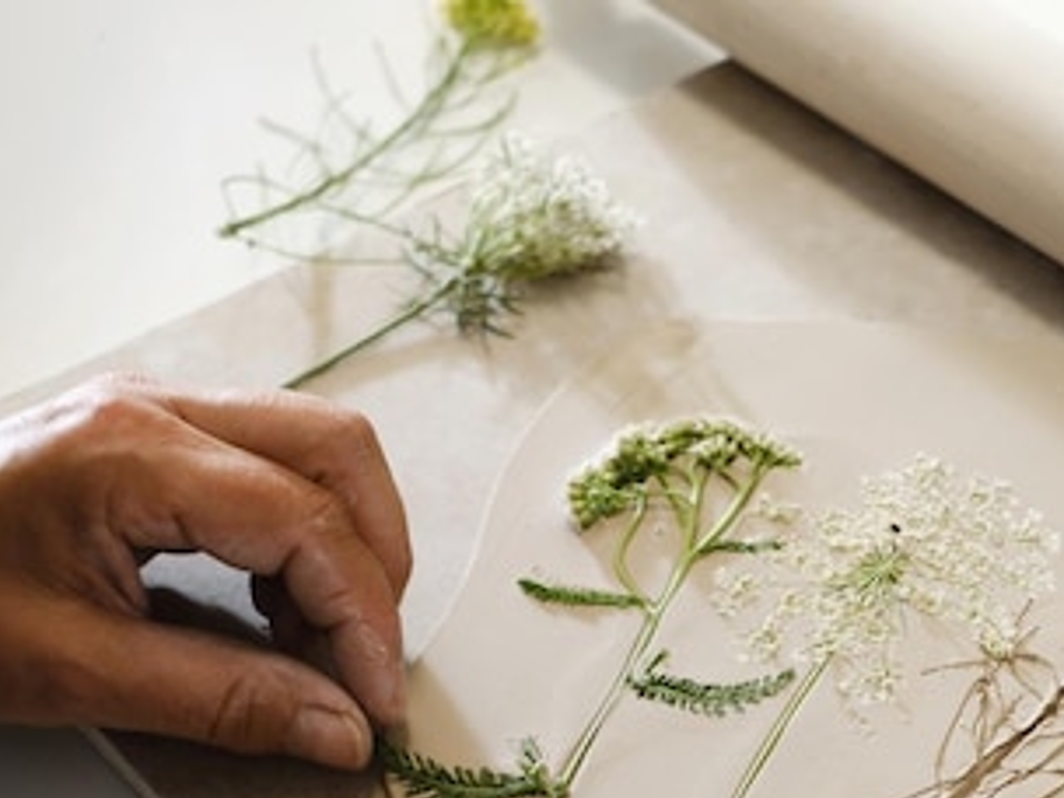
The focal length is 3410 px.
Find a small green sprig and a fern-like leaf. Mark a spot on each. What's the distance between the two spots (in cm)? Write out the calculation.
Small green sprig: pixel (652, 586), depth ≈ 86.1 cm
Fern-like leaf: pixel (467, 778), depth ≈ 82.2 cm
Offset in the image plane ≈ 6.3 cm
Depth offset = 86.1 − 82.2 = 3.9 cm
Total distance = √(offset in the image plane² + depth offset²) = √(6.3² + 3.9²) = 7.4 cm
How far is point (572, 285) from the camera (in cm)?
95.8
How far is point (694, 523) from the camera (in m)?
0.875
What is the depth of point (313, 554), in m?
0.819
